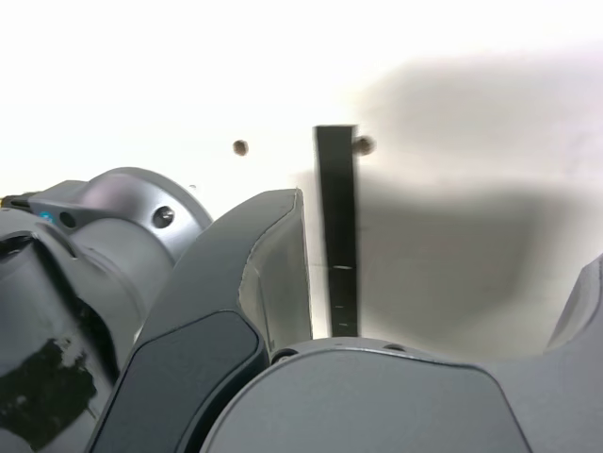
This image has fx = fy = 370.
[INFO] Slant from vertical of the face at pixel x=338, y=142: 90°
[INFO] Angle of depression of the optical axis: 56°
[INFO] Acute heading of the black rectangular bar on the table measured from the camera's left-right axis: 85°
